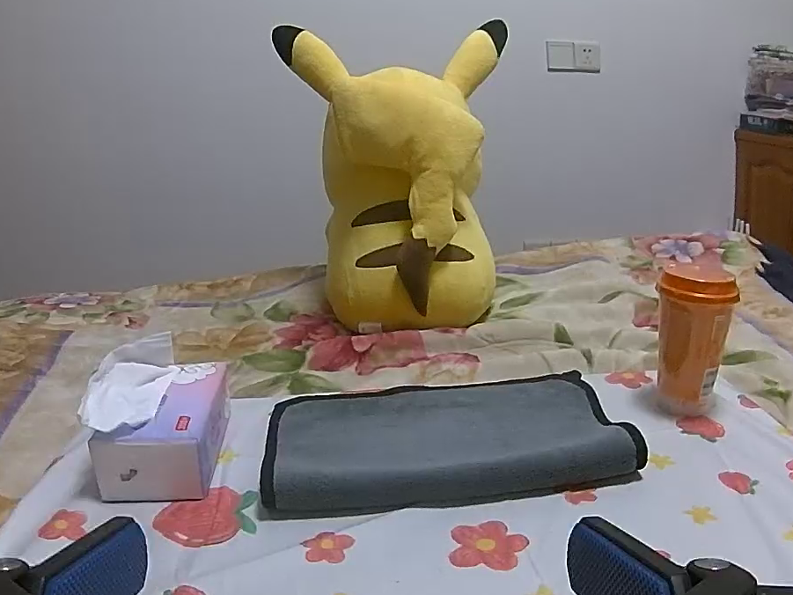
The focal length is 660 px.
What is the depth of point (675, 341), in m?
0.557
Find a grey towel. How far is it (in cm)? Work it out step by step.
Position in the image: (397, 447)
Edges: (263, 460), (635, 427)
Size in the image = sqrt((635 - 263)^2 + (460 - 427)^2) = 373 px
Actual size ≈ 29.8 cm
Depth = focal length * actual size / size in the image = 660 * 29.8 / 373 = 52.7 cm
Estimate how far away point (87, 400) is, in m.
0.493
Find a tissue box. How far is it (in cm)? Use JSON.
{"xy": [162, 459], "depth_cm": 48.0}
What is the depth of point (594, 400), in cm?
59.4
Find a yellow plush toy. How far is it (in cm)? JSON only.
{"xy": [401, 142], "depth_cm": 77.3}
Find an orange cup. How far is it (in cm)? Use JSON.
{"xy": [695, 300], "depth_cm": 52.6}
